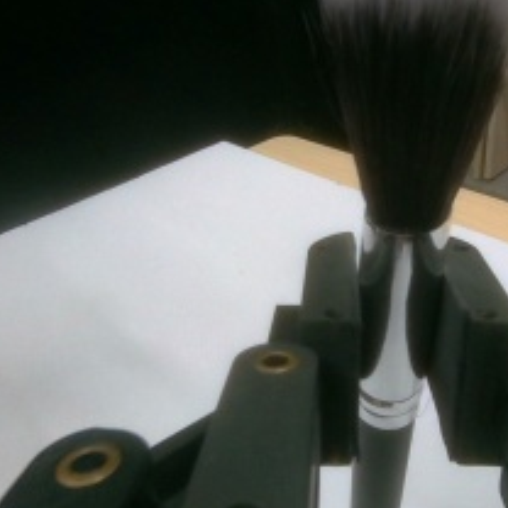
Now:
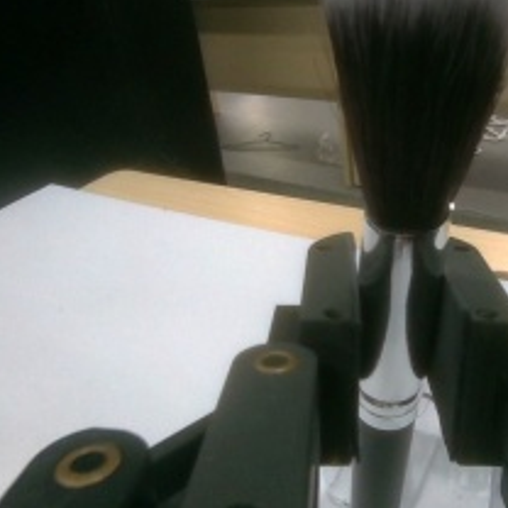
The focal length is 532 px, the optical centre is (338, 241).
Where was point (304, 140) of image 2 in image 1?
hidden
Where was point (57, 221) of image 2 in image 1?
[231, 179]
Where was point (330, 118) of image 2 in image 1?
hidden
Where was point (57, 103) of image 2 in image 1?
[214, 61]
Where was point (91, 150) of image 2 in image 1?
[236, 109]
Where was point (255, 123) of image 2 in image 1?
hidden
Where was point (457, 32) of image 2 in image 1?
on the gripper
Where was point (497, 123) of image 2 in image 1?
out of view
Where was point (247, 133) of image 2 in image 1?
hidden
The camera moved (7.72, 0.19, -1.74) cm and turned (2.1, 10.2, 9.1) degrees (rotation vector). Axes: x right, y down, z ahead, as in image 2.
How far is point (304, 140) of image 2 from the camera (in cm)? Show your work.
Same point in image 1: hidden, so can't triangulate
Depth by eye: about 238.8 cm
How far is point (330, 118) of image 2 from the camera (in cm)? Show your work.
Same point in image 1: hidden, so can't triangulate
Depth by eye: about 251.1 cm
